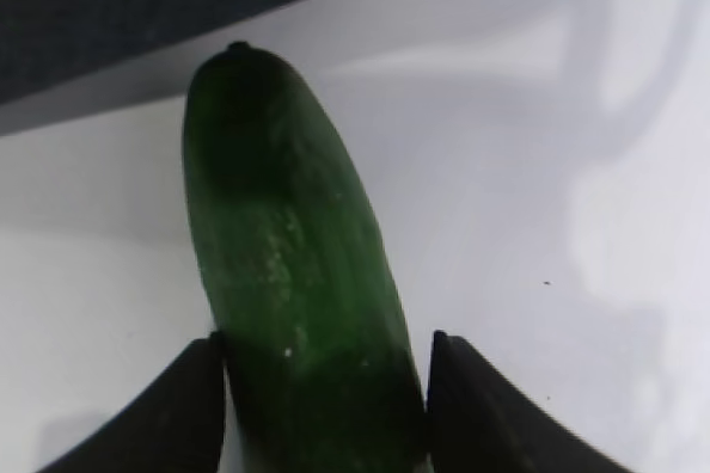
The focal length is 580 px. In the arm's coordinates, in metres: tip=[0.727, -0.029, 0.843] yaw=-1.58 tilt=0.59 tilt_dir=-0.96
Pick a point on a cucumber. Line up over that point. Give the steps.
Cucumber: pixel (292, 307)
Where the gripper would land: (324, 371)
Offset right in the picture ≈ -0.013 m
Offset up in the picture ≈ 0.016 m
Picture right, in the arm's axes = (cos(yaw), sin(yaw)) = (cos(-1.58), sin(-1.58)) = (-0.009, -1.000)
Picture up, in the arm's axes = (-sin(yaw), cos(yaw)) = (1.000, -0.009)
Move = offset right × picture right + offset up × picture up = -0.013 × (-0.009, -1.000) + 0.016 × (1.000, -0.009) = (0.016, 0.013) m
New position = tip + move = (0.727, -0.029) + (0.016, 0.013) = (0.743, -0.016) m
Length of the move = √(0.016² + 0.013²) = 0.021 m
Lined up to begin with (within 0.02 m)? 0.021 ≥ 0.02, so no
